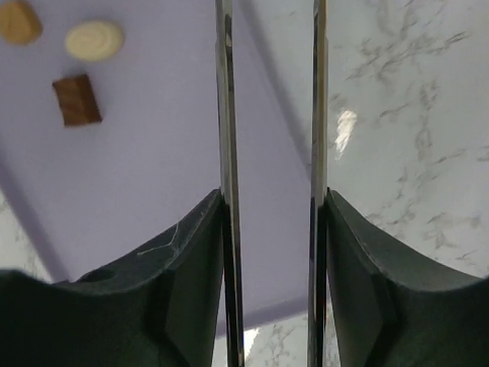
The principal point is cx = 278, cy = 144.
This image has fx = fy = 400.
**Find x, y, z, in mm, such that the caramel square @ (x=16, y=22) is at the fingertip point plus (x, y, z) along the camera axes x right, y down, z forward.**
(-176, -103, 116)

